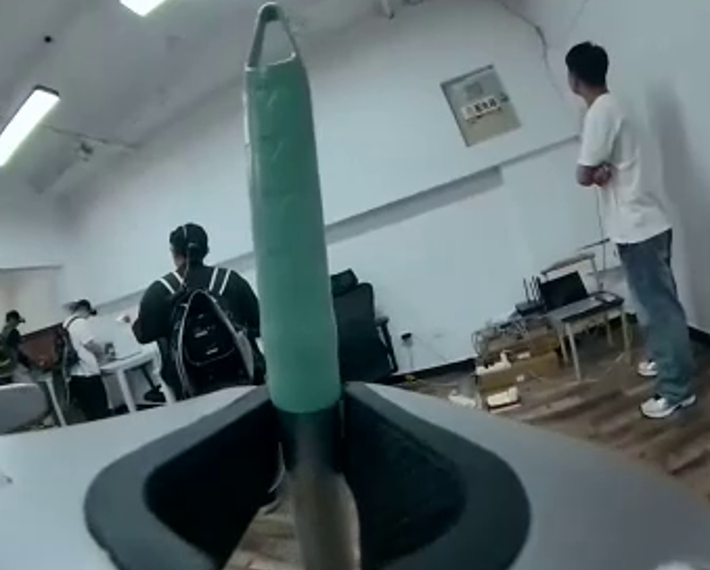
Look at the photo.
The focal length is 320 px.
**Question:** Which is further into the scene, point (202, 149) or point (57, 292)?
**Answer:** point (57, 292)

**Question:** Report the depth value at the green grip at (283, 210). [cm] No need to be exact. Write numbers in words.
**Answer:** nine centimetres

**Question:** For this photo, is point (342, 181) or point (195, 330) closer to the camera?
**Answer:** point (195, 330)

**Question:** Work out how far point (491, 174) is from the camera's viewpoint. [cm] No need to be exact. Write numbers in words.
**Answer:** two hundred thirty-one centimetres

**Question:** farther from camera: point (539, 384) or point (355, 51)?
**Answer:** point (355, 51)

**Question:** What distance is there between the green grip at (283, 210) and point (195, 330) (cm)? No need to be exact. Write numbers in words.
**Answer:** one hundred thirty-nine centimetres

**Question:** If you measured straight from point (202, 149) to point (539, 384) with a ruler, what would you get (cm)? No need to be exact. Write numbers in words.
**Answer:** three hundred forty-four centimetres

